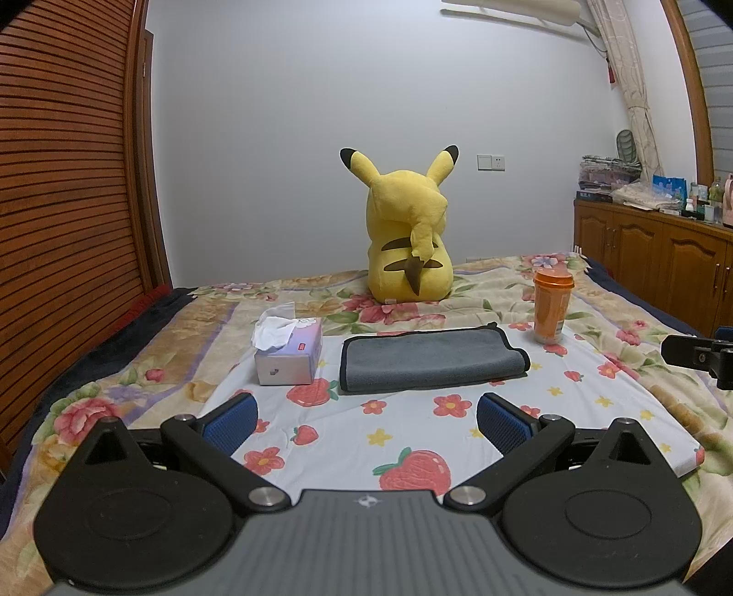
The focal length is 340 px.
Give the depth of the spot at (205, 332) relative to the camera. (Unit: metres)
0.747
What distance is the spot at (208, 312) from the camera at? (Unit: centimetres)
85.9
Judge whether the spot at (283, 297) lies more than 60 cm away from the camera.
yep
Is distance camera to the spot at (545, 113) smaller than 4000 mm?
yep
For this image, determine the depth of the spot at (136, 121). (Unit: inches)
28.0
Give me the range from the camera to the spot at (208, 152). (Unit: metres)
1.618
